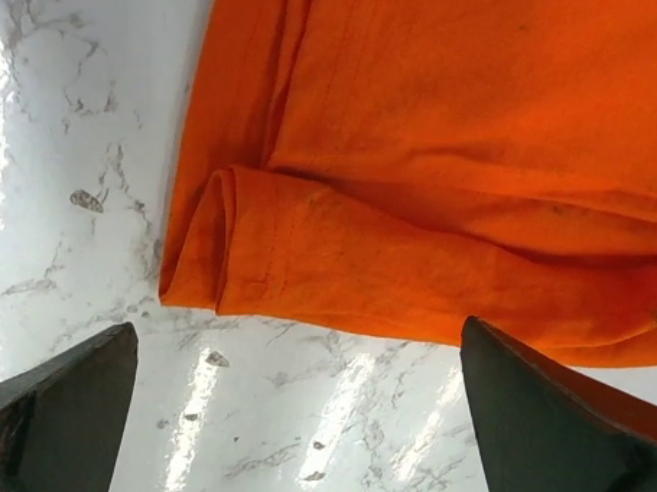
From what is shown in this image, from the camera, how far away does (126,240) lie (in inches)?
7.35

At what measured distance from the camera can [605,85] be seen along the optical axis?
203 millimetres

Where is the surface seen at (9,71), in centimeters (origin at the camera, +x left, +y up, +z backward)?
(8.6, 4.7, -15.0)

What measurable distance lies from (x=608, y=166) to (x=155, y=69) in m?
0.173

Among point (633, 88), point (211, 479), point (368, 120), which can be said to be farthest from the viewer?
point (211, 479)

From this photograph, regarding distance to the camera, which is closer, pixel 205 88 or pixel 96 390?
pixel 96 390

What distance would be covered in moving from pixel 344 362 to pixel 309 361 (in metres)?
0.017

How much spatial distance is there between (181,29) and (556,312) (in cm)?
17.2

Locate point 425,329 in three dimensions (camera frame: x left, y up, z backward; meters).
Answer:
(-0.037, -0.032, -0.218)

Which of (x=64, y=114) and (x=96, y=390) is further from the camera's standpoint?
(x=64, y=114)

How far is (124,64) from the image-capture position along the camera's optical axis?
158mm

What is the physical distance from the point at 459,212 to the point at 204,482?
175 millimetres

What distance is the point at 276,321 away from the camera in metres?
0.226

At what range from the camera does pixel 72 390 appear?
0.341 feet

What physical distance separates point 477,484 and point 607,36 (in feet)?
0.867

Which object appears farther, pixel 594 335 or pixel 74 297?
pixel 594 335

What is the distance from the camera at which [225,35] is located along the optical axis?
6.30 inches

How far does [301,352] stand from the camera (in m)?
0.240

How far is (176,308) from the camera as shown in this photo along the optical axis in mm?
208

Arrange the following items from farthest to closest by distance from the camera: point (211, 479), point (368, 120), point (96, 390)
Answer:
point (211, 479) > point (368, 120) > point (96, 390)

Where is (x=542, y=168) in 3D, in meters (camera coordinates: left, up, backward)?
(-0.080, 0.029, -0.217)

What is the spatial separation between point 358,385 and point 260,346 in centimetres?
5.7

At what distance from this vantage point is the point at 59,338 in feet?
0.653
